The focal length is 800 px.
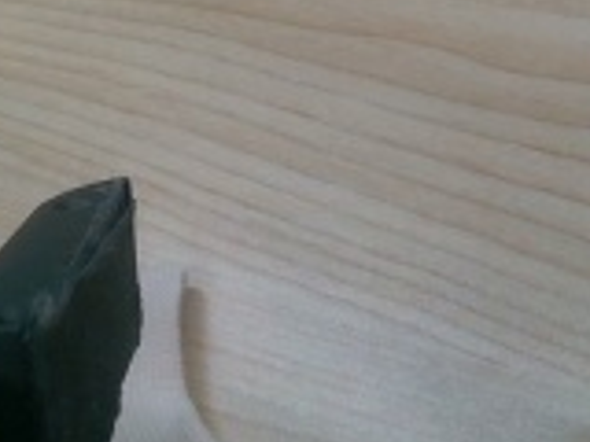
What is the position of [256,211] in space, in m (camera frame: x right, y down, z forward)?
(-0.008, -0.002, 0.173)

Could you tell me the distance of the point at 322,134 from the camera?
7.09 inches

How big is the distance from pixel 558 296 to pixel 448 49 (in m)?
0.067

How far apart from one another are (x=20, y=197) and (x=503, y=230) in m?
0.112

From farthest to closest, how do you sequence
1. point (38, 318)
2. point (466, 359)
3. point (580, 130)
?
point (580, 130) > point (466, 359) > point (38, 318)

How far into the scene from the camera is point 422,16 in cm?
19.3

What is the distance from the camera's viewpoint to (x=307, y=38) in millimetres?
198

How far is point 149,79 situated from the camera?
0.203 m

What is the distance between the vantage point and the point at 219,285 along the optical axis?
16.5 centimetres

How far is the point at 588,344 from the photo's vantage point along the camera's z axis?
5.52 inches

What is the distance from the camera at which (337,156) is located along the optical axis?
17.6 centimetres

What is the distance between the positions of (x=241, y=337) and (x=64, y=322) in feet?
0.281

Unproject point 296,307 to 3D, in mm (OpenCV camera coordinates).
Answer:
(1, 17, 158)

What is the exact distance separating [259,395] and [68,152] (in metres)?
0.083

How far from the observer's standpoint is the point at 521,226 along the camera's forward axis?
0.156m

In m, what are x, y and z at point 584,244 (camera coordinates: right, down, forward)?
(0.055, 0.004, 0.150)

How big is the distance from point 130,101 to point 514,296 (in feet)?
0.349

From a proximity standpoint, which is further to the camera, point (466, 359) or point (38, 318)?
point (466, 359)

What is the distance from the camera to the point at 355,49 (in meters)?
0.192

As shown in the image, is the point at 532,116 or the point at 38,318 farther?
the point at 532,116

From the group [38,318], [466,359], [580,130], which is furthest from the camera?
[580,130]

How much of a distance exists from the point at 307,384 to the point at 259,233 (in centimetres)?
3.6

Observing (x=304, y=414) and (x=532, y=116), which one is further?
(x=532, y=116)
